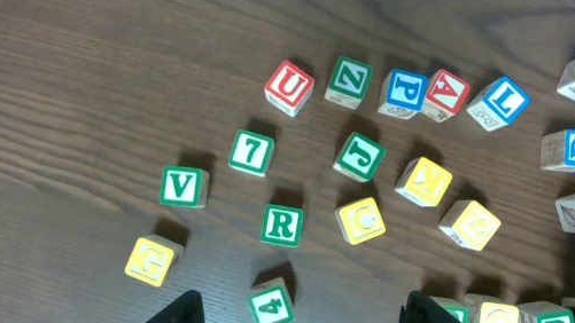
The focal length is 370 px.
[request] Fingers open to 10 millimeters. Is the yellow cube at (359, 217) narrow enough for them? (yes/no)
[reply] No
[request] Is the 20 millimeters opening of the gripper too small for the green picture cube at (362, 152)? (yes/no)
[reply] Yes
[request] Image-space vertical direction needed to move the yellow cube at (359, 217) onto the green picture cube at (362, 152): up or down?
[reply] up
